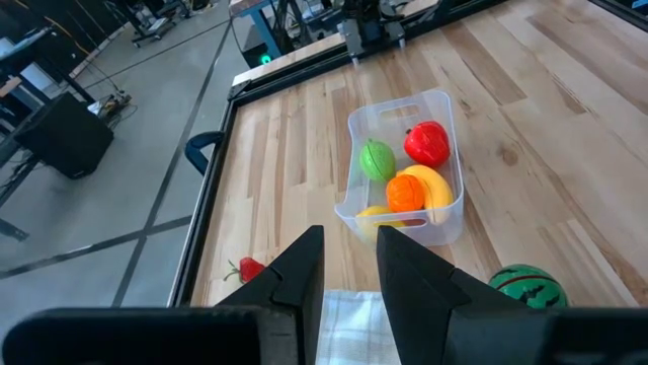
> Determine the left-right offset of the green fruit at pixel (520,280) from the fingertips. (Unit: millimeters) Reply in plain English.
The horizontal offset in the image from the tool tip to the green fruit at pixel (520,280) is 151 mm to the right.
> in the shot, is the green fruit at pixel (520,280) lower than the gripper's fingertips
Yes.
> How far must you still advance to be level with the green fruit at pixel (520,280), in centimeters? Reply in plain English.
The forward distance from the fingertips along the gripper's pointing direction to the green fruit at pixel (520,280) is 13.1 cm.
